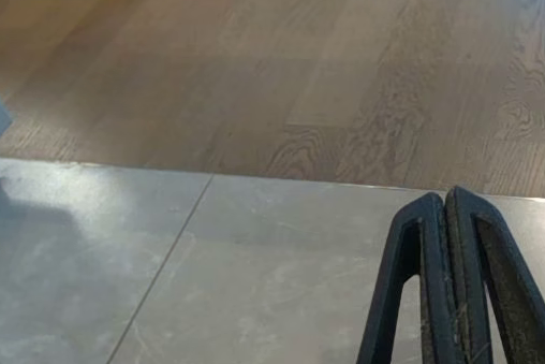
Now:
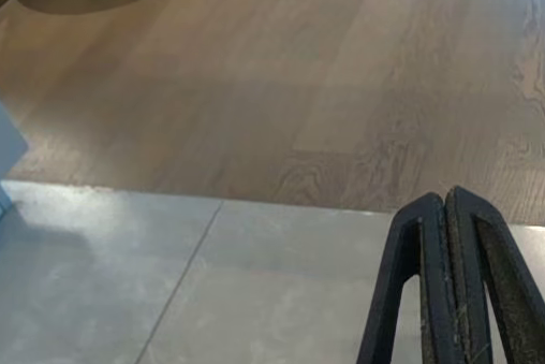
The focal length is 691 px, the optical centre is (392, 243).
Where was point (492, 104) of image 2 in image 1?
[492, 76]
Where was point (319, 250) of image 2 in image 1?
[312, 224]
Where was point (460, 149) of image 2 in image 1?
[459, 121]
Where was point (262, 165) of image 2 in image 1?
[254, 139]
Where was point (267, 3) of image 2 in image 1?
out of view
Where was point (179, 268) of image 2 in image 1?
[167, 243]
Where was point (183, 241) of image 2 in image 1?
[172, 215]
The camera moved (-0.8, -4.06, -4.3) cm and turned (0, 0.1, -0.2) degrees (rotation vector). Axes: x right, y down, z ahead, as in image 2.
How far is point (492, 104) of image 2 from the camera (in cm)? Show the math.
Same point in image 1: (492, 76)
Lens distortion: small
With the camera's turn undone = (492, 76) rotated by (0, -0.1, 0.2) degrees = (491, 76)
Shift in y = 76 - 104 = -28 px
Pixels from centre = 76 - 243 = -167 px
Depth = (focal length * move down - pixels from centre * move ahead) / shift = (691 * (-4.06) - (-167) * (-4.3)) / (-28) = (-2805.46 - 718.1) / (-28) = -3523.56 / (-28) = 125.8 cm
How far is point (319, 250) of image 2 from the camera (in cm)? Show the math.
Same point in image 1: (312, 224)
Lens distortion: small
With the camera's turn undone = (312, 224) rotated by (0, -0.1, 0.2) degrees = (311, 224)
Shift in y = 224 - 250 = -26 px
Pixels from centre = 224 - 243 = -19 px
Depth = (focal length * move down - pixels from centre * move ahead) / shift = (691 * (-4.06) - (-19) * (-4.3)) / (-26) = (-2805.46 - 81.7) / (-26) = -2887.16 / (-26) = 111.0 cm
